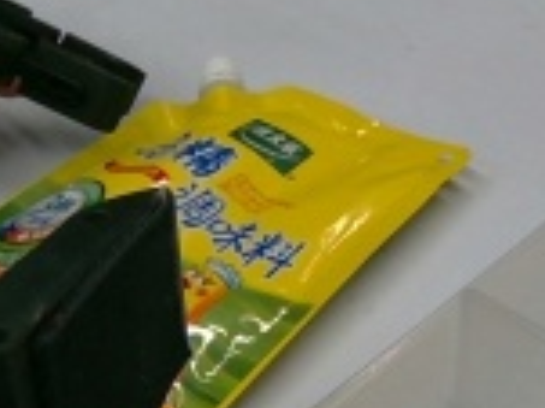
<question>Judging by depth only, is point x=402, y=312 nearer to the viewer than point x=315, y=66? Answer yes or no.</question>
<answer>yes</answer>
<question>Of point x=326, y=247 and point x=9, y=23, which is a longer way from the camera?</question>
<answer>point x=9, y=23</answer>
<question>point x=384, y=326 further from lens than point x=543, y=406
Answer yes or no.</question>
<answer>yes</answer>
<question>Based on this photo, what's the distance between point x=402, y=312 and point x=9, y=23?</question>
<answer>21.1cm</answer>
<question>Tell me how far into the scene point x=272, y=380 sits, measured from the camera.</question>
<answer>26.1cm</answer>
